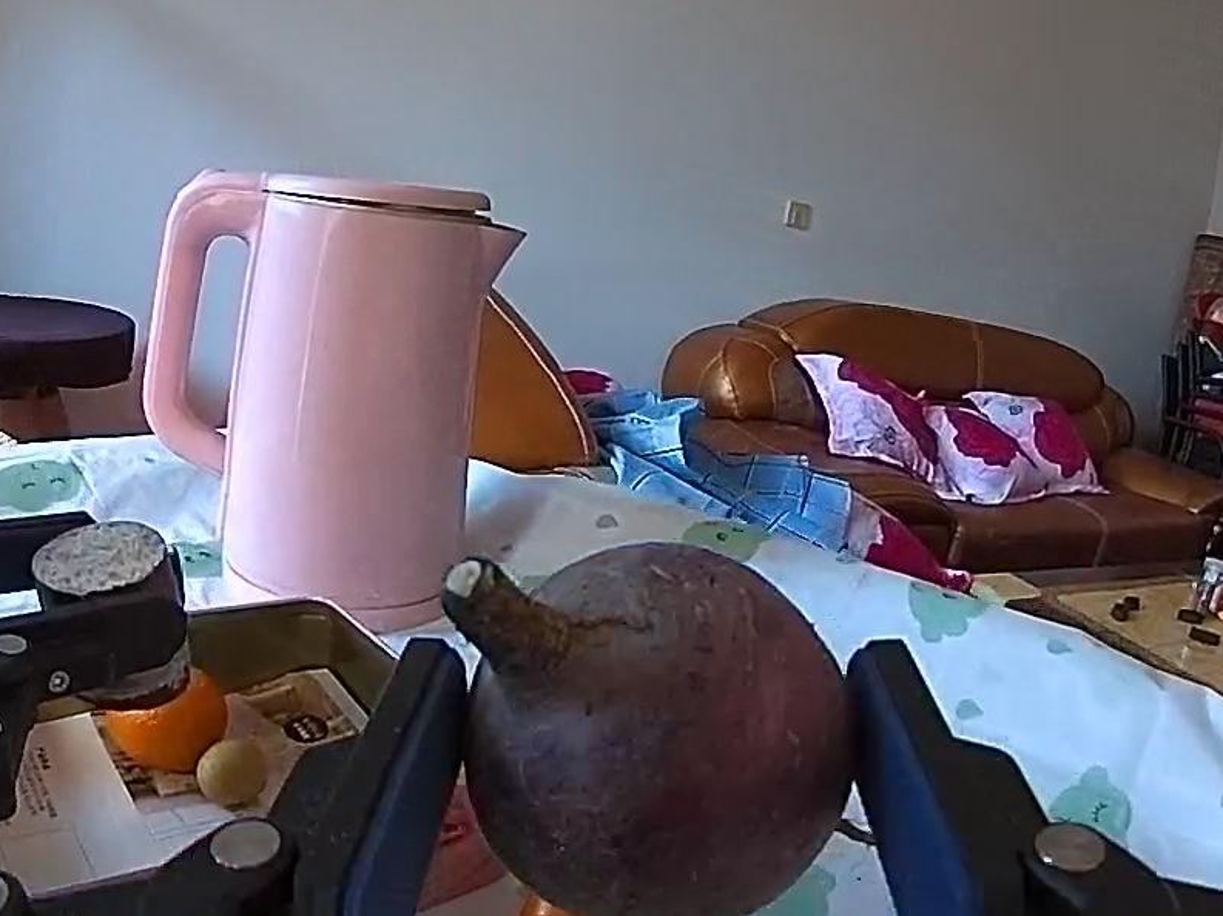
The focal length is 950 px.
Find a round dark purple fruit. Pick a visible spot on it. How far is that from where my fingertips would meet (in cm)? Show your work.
Where the fingertips would meet: at (657, 676), depth ≈ 12.9 cm
Round dark purple fruit: at (659, 720), depth ≈ 9.3 cm
Forward = object depth − fingertip depth = 9.3 − 12.9 = -3.6 cm
Right of the fingertips ≈ 0.0 cm
Down from the fingertips ≈ -0.6 cm
Total distance = √(forward² + right² + down²) = √((-3.6)² + 0.0² + (-0.6)²) = 3.6 cm
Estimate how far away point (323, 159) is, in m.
2.381
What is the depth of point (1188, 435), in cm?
364.4
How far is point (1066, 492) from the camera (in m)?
2.853
